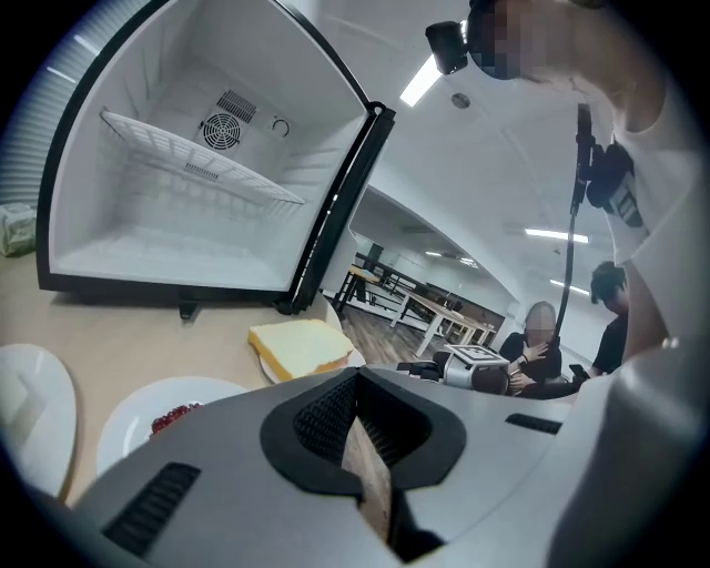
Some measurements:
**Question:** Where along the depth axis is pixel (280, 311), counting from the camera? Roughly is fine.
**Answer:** about 1 ft

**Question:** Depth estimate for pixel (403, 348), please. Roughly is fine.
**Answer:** about 8 ft

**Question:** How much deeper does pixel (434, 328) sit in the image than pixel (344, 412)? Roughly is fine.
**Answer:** about 7 ft

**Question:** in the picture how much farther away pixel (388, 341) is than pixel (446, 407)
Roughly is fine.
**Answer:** about 8 ft

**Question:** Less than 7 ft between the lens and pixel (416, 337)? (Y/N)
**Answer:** N

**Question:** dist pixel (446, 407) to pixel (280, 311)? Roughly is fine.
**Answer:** about 1 ft

